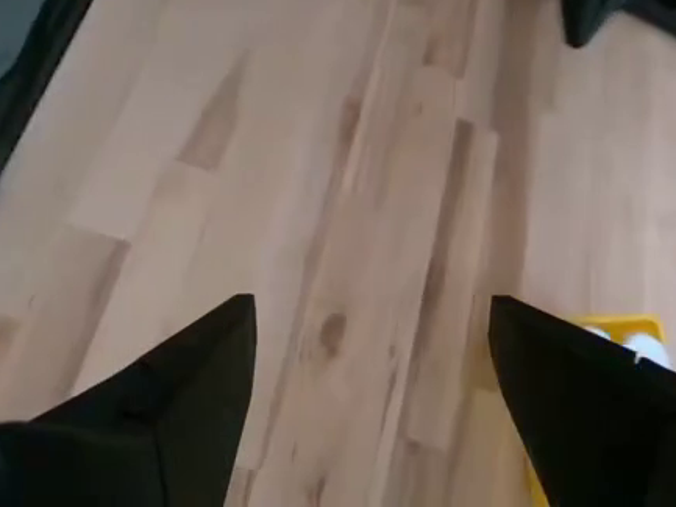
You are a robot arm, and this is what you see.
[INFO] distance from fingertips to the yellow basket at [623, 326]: 14.0 inches
